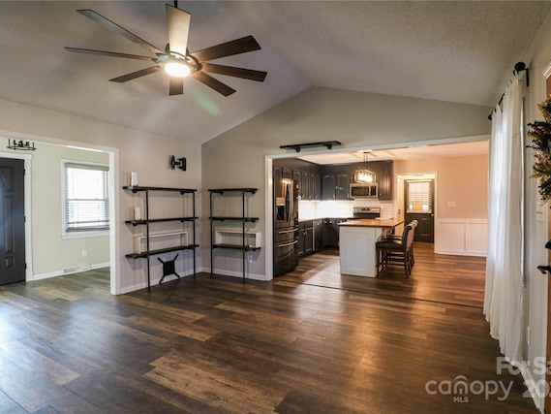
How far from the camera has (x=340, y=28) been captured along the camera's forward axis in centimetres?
251

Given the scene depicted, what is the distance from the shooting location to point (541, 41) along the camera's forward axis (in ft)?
6.01

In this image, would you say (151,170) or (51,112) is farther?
(151,170)

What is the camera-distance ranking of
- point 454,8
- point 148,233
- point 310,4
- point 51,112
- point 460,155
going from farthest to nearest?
point 460,155
point 148,233
point 51,112
point 310,4
point 454,8

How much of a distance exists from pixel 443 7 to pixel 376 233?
3797 mm

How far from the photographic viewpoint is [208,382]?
2.26 m

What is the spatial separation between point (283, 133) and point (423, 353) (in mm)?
3650

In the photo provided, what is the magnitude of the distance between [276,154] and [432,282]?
10.9 ft

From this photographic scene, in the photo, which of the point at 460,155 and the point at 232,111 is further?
the point at 460,155

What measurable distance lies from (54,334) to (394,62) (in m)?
4.46

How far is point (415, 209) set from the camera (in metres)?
9.05

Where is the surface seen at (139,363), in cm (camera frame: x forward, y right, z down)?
(257, -115, 133)

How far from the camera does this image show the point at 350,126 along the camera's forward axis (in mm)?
4343

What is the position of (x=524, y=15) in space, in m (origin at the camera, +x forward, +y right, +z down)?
(1.76, 1.53, -1.17)

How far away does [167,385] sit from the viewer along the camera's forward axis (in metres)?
2.24

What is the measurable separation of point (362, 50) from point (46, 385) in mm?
3849

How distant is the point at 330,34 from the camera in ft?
8.79

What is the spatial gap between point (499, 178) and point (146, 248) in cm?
473

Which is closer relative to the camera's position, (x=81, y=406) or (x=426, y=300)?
(x=81, y=406)

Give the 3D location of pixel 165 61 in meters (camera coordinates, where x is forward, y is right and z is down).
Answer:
(2.32, -0.85, -1.12)

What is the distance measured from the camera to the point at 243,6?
268cm

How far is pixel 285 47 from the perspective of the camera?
10.9 ft

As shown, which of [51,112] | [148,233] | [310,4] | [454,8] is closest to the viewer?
[454,8]
